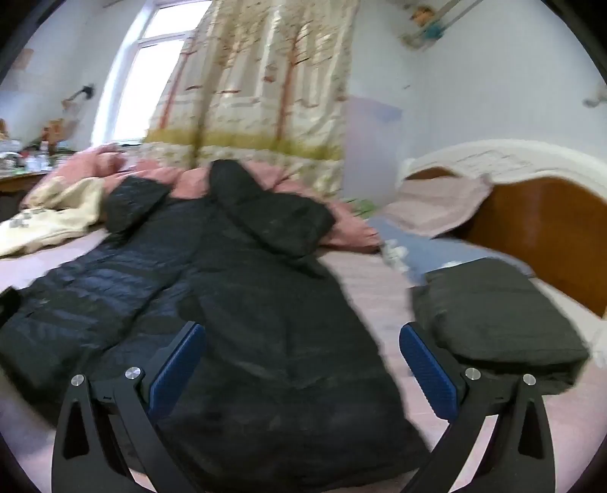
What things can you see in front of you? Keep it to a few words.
Bed, dark garments, bedding, pillow, curtain, window

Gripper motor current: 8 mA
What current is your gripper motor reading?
My gripper motor current reads 8 mA.

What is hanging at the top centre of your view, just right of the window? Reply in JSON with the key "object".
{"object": "patterned curtain"}

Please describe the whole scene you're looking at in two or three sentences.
I'm looking at a bedroom where a dark jacket is spread out on a bed with a pale pink sheet, and a folded dark item lies to its right. Behind them are rumpled pink bedding, a pillow and a curved white and brown headboard. A patterned curtain hangs beside a bright window at the back.

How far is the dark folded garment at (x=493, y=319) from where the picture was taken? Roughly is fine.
0.21 m.

